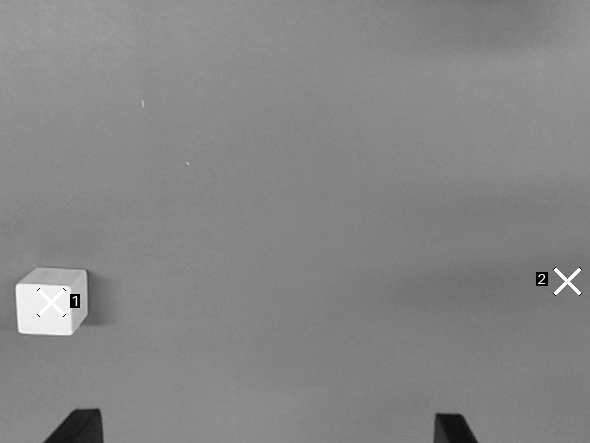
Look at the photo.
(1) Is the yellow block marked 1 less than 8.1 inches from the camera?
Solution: No.
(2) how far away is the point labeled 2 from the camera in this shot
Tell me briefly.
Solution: About 22.9 inches from the camera.
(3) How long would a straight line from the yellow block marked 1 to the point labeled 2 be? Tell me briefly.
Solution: Around 20.1 inches.
